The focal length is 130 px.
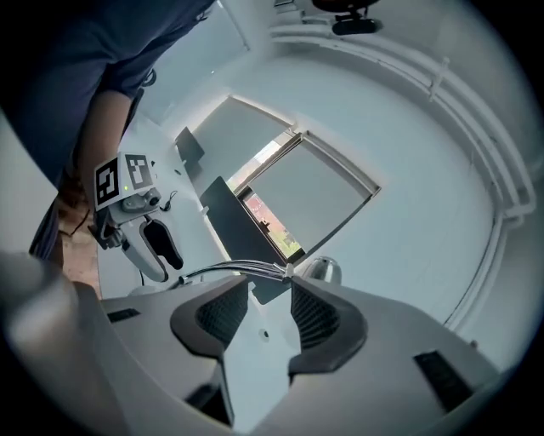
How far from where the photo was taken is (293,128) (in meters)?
0.996

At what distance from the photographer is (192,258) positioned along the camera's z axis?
0.489 m

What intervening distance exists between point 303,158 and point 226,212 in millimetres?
702

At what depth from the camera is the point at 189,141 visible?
1080 millimetres

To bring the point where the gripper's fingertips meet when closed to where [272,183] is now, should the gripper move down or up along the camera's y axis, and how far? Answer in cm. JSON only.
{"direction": "up", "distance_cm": 30.0}

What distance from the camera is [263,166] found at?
1.042 meters

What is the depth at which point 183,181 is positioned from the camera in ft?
2.787

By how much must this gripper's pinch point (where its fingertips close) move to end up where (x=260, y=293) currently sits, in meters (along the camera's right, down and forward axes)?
(-0.047, 0.338, 0.477)

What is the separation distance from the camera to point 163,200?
0.557 m

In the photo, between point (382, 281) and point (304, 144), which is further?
point (304, 144)

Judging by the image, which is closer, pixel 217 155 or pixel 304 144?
pixel 304 144

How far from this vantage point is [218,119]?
1.301 metres

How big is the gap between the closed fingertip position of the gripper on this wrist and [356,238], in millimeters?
655

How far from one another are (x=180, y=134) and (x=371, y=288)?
2198 mm

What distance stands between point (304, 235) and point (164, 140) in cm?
167.8

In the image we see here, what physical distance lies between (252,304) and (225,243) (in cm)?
35.5

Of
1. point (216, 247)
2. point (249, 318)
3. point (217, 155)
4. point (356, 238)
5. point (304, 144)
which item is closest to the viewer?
point (249, 318)

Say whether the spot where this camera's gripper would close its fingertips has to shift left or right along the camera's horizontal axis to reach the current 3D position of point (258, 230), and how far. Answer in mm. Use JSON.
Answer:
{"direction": "left", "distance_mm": 58}

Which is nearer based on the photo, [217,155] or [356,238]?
[356,238]

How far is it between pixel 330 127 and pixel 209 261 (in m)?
1.100

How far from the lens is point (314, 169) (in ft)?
2.957

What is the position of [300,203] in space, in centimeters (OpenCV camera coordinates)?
(20.6, -8.6, 89.2)

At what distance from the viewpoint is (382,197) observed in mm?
558

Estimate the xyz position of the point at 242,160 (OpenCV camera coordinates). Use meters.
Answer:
(-0.247, -0.471, 1.043)

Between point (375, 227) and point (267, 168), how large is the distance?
0.866m

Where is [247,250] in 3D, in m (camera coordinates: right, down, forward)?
(-0.123, 0.185, 0.650)

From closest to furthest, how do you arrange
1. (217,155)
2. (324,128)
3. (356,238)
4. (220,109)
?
(356,238)
(324,128)
(217,155)
(220,109)
